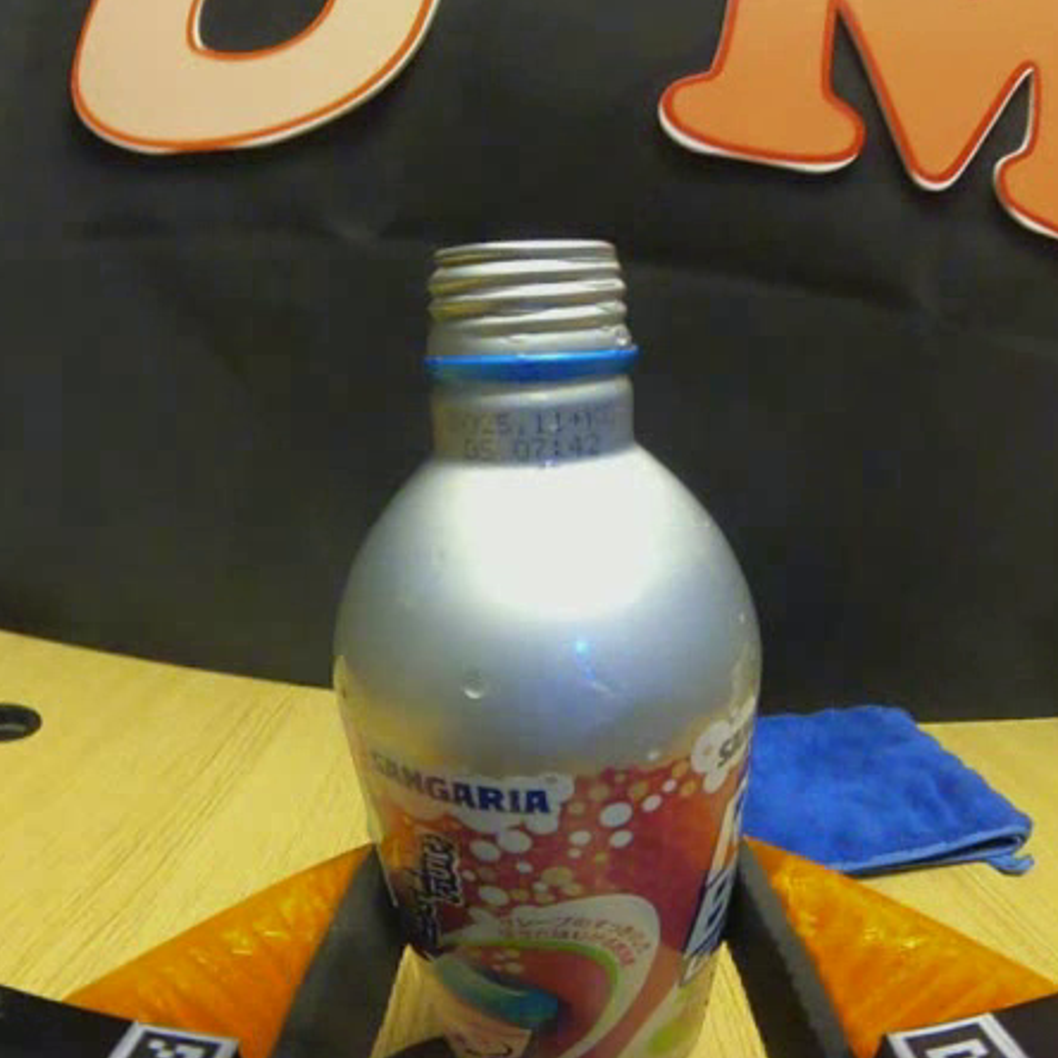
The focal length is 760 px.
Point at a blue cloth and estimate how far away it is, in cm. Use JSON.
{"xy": [870, 801], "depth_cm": 33.7}
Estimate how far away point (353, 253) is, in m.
0.37
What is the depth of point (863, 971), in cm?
8.8
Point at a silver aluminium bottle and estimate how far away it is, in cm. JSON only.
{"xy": [542, 623], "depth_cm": 8.7}
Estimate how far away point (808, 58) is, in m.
0.33
